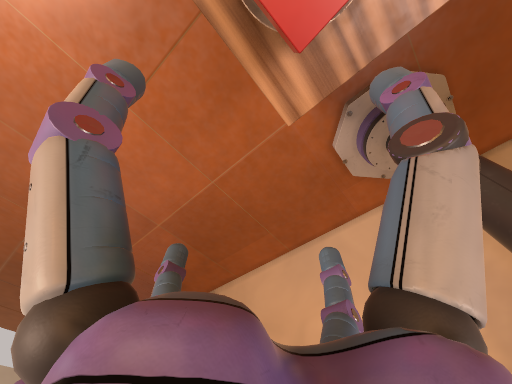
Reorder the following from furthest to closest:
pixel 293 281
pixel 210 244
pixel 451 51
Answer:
pixel 210 244
pixel 293 281
pixel 451 51

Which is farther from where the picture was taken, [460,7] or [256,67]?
[460,7]

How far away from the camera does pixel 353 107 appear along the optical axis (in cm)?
93.6

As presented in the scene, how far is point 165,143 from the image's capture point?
3.588 feet

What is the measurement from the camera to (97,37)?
2.752 ft

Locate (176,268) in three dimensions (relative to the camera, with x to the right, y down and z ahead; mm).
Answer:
(-72, 69, 187)

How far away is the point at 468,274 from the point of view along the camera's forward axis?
0.153 feet

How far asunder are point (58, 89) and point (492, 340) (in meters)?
1.967

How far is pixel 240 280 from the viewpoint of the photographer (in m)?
1.735

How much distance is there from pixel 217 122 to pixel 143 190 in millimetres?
645

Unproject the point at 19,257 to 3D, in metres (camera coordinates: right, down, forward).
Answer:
(-1.884, 0.522, 1.657)

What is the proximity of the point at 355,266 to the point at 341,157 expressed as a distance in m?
0.614

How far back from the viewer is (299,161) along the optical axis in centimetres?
114.4

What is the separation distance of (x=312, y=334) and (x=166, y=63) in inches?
57.96

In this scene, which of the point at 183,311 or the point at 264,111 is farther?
the point at 264,111

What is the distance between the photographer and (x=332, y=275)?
0.181 m

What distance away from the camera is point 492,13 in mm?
782

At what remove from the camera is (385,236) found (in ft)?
0.198

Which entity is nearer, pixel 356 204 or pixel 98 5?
pixel 98 5

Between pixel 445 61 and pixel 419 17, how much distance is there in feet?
2.741

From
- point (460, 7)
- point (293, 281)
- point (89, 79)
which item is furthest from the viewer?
point (293, 281)

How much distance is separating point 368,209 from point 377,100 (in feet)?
4.561

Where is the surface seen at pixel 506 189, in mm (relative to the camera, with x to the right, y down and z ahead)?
(602, -6, 500)
